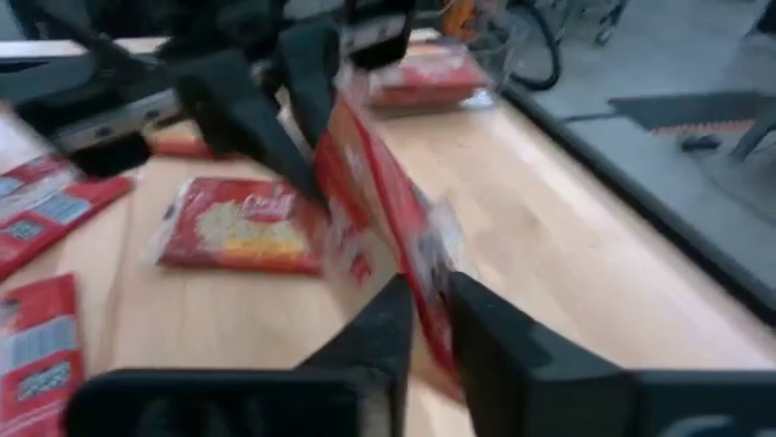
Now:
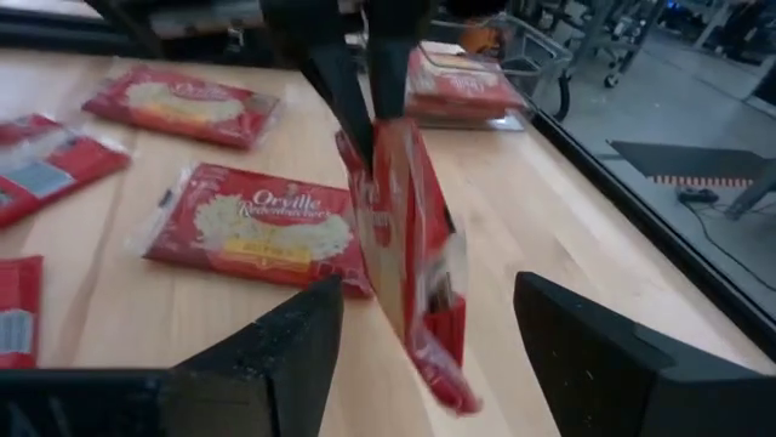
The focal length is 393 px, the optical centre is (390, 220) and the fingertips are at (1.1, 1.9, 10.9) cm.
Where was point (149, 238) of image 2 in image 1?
[160, 247]
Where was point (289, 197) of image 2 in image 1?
[276, 197]
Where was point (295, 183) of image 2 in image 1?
[280, 185]
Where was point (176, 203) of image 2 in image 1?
[178, 215]
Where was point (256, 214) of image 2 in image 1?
[248, 215]
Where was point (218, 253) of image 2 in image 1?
[220, 252]
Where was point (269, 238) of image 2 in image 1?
[262, 234]
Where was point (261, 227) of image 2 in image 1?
[253, 226]
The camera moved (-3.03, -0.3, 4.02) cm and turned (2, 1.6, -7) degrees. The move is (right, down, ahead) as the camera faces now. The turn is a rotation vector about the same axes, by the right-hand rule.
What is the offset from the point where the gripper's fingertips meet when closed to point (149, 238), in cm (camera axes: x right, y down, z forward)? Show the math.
Match in image 1: (160, 247)
Lens distortion: small
Without the rotation = (160, 247) rotated by (-2, -1.6, 7) degrees = (142, 232)
Shift in x = 142 - 149 = -7 px, too small to triangulate
Estimated depth: about 27.7 cm
Right of the camera = (x - centre x) * depth / focal length = (149 - 390) * 27.7 / 393 = -17.0 cm
Down from the camera = (y - centre y) * depth / focal length = (238 - 220) * 27.7 / 393 = 1.3 cm
From the fingertips = (right, down, depth) - fingertips = (-17.0, 1.3, 27.7) - (1.1, 1.9, 10.9) = (-18.1, -0.6, 16.8) cm
Would closing now pinch that exact spot? no
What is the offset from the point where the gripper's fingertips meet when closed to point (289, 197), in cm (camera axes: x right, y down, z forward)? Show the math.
Match in image 1: (276, 197)
Lens distortion: small
Without the rotation = (276, 197) rotated by (-2, -1.6, 7) degrees = (267, 196)
Shift in x = 267 - 289 = -22 px
Pixels from centre = 267 - 390 = -123 px
Depth = (focal length * move right - pixels from centre * move ahead) / shift = (393 * (-3.03) - (-123) * 4.02) / (-22) = (-1190.79 - (-494.46)) / (-22) = -696.33 / (-22) = 31.7 cm
Right of the camera = (x - centre x) * depth / focal length = (289 - 390) * 31.7 / 393 = -8.1 cm
Down from the camera = (y - centre y) * depth / focal length = (197 - 220) * 31.7 / 393 = -1.9 cm
From the fingertips = (right, down, depth) - fingertips = (-8.1, -1.9, 31.7) - (1.1, 1.9, 10.9) = (-9.2, -3.8, 20.8) cm
Would closing now pinch that exact spot? no
